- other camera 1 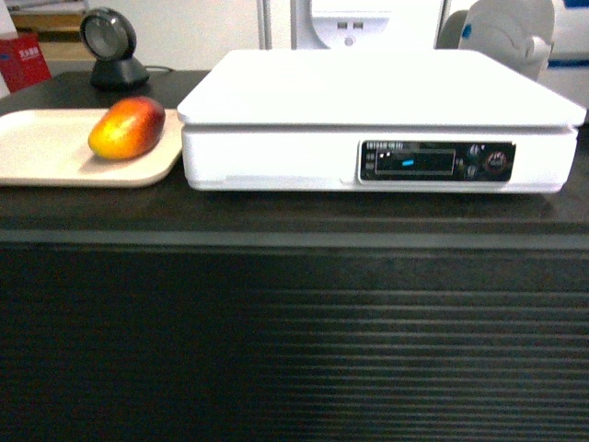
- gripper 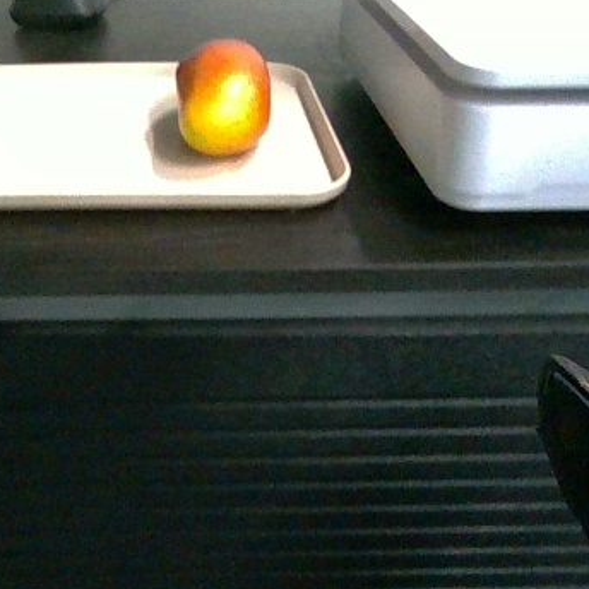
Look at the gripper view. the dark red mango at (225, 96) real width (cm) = 6
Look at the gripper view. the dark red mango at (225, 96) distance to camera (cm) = 40
